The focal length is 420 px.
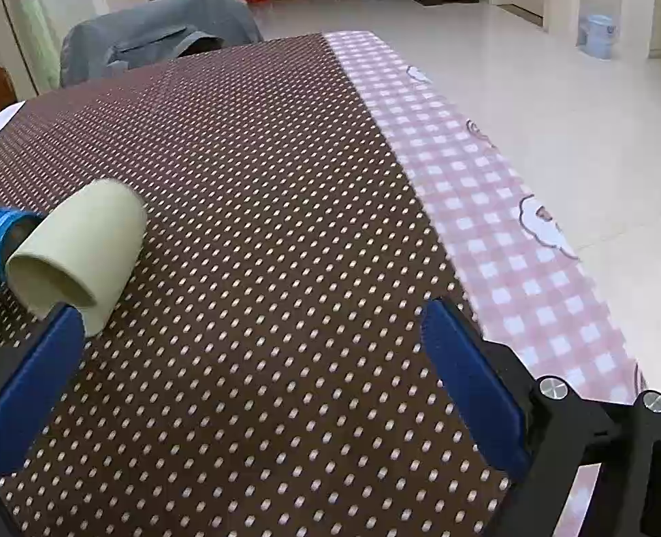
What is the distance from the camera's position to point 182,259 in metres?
0.305

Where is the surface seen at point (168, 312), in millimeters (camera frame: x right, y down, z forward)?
(-108, 32, 271)

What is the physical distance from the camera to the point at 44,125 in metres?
0.519

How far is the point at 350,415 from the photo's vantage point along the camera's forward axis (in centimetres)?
21.8

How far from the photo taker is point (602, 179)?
1417 millimetres

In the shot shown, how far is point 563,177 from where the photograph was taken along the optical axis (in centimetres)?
144.2

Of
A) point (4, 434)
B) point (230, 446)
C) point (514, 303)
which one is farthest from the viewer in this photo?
point (514, 303)

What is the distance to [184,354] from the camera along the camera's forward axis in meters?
0.248

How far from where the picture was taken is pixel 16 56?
5.363ft

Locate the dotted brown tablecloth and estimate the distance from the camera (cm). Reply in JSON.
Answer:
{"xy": [252, 187], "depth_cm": 36.0}

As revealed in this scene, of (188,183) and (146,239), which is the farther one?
(188,183)

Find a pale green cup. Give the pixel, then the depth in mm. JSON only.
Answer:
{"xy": [82, 255], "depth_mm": 223}

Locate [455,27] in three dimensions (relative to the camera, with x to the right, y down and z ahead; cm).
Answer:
(102.1, -173.6, 271.0)

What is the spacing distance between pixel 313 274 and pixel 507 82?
7.292ft

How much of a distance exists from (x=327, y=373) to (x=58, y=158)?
44.1 cm

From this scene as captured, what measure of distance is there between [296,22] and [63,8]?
2030 millimetres

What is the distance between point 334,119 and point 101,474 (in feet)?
1.275

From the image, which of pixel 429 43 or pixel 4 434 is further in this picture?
pixel 429 43

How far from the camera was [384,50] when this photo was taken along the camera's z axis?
0.574 metres
